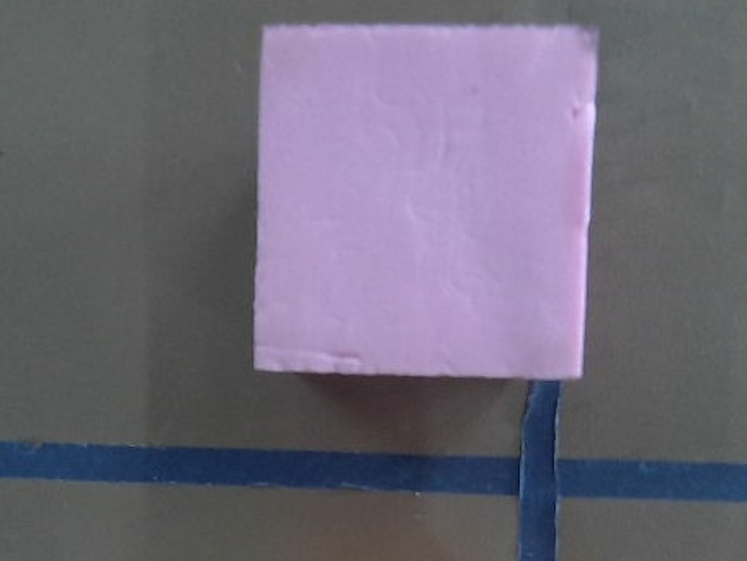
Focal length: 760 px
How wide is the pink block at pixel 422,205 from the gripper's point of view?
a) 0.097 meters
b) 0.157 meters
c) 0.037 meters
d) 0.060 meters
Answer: d)
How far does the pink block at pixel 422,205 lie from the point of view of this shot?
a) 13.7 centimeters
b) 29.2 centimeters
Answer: a)
